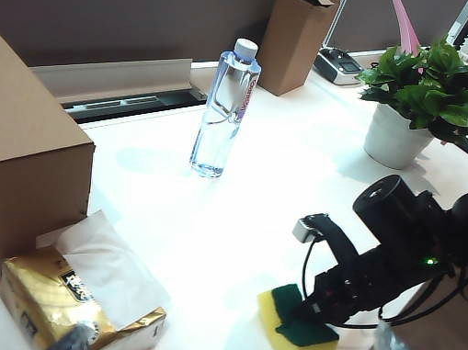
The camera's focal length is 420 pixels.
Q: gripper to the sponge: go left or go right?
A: Right.
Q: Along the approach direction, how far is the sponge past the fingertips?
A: 27.6 centimeters.
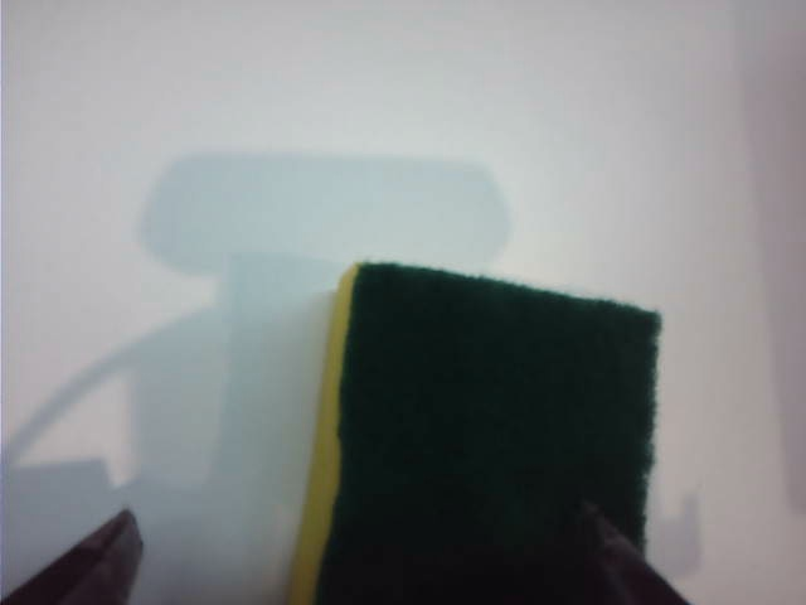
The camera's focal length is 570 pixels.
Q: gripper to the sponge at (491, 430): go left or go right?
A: Right.
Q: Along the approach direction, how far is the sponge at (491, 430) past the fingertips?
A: 2.3 centimeters.
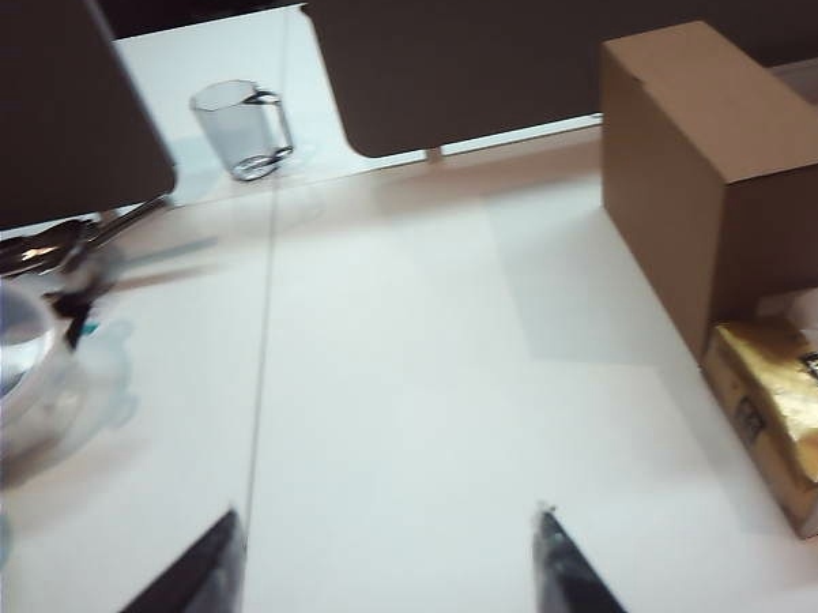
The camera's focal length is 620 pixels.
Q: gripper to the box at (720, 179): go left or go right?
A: Right.
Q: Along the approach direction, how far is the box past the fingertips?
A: 29.9 centimeters.
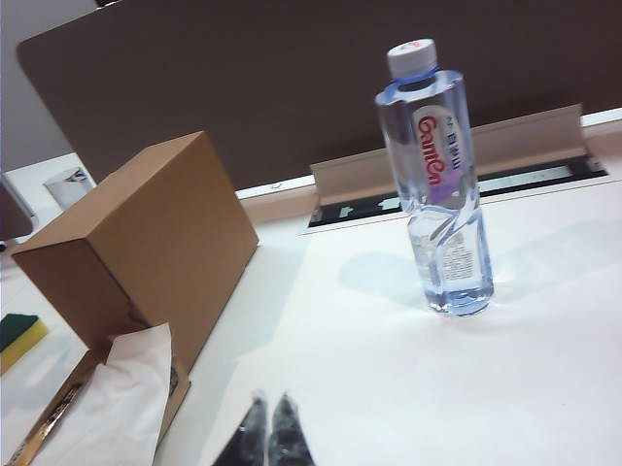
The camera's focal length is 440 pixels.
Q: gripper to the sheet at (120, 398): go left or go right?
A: Left.
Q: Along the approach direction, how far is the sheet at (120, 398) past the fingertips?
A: 16.9 centimeters.
